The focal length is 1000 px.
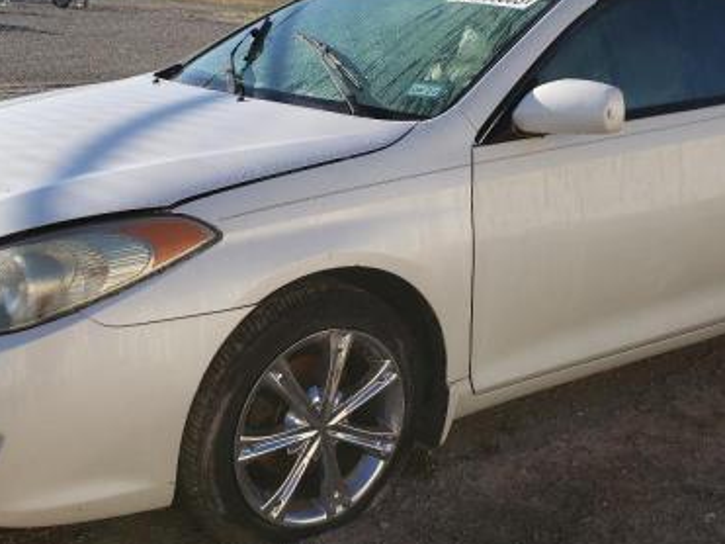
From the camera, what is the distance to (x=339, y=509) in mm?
2866

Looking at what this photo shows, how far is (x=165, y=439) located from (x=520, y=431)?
1.51 m

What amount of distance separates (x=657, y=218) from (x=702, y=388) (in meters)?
0.98

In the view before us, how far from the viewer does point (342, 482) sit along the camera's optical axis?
2.89 metres

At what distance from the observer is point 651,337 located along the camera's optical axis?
346 centimetres

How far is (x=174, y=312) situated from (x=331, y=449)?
0.71 meters

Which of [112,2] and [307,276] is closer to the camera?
[307,276]

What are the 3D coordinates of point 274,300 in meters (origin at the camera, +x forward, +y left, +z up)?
(2.56, 0.22, -0.07)

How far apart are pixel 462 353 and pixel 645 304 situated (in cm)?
82

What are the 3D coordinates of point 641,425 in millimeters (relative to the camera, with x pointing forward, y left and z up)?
(3607, -1009, -554)

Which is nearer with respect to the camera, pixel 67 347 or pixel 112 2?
pixel 67 347

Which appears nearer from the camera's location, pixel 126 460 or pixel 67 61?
pixel 126 460

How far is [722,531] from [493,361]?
2.72ft

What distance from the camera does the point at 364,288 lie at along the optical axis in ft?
9.08

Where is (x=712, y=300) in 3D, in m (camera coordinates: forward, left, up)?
(3.63, -1.27, -0.10)

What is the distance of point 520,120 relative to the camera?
289 centimetres

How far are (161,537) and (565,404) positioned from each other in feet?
5.40

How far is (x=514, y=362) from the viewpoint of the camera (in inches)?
122

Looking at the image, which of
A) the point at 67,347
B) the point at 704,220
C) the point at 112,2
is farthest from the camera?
the point at 112,2

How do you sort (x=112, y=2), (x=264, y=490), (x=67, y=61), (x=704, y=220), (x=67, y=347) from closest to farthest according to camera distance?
(x=67, y=347), (x=264, y=490), (x=704, y=220), (x=67, y=61), (x=112, y=2)

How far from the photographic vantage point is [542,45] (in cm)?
307

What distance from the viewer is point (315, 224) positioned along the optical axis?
8.44 ft

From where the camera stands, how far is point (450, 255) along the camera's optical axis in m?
2.81
